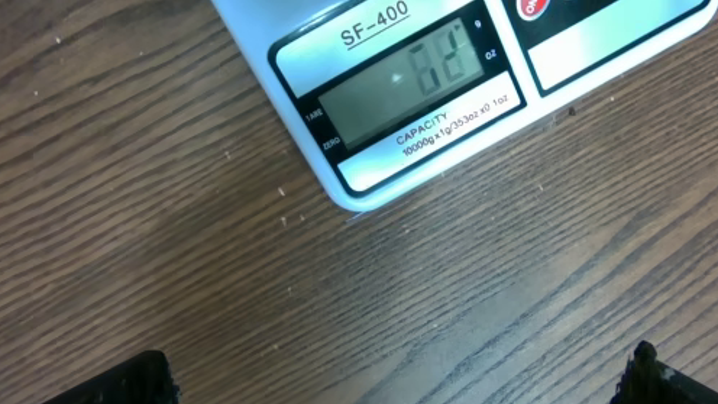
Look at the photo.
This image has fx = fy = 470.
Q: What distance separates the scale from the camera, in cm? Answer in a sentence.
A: I'd estimate 14.8 cm.
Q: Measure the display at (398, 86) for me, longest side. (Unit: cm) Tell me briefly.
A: About 5.1 cm.
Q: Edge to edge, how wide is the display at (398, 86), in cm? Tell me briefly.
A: Somewhere near 1.9 cm.
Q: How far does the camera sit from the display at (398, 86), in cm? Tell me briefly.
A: Looks like 15.0 cm.
